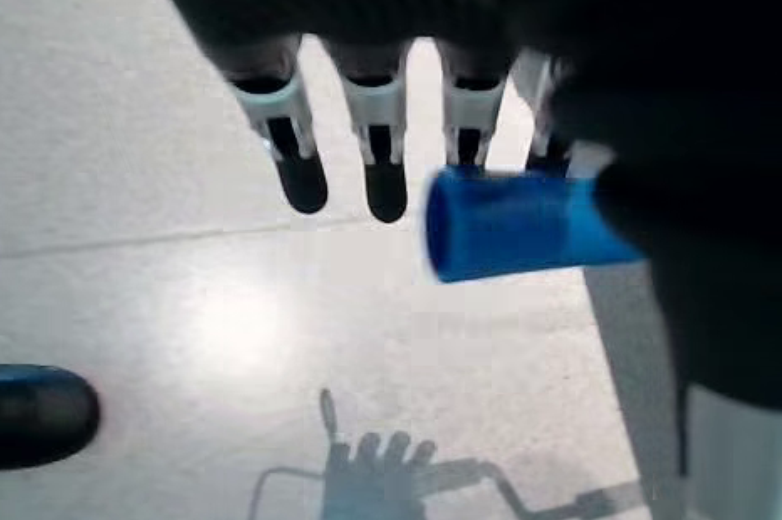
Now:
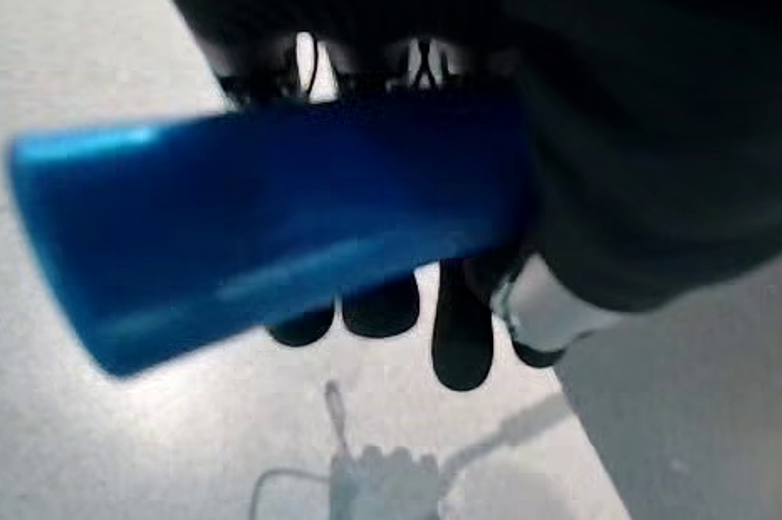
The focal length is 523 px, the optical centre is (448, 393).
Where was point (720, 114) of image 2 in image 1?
on the gripper
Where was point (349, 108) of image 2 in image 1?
moved
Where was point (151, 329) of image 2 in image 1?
moved
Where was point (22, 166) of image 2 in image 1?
moved
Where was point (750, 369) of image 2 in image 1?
out of view
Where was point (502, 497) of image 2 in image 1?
out of view
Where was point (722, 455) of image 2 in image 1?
out of view
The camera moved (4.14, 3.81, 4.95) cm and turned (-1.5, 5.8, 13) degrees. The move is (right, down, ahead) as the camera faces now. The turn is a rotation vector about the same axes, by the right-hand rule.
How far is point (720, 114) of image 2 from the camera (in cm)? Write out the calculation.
Same point in image 1: it moves with the camera, so can't triangulate
Estimated depth ~ 6.3 cm
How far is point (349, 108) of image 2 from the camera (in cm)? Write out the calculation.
Same point in image 1: it moved, so can't triangulate
Estimated depth ~ 9.9 cm
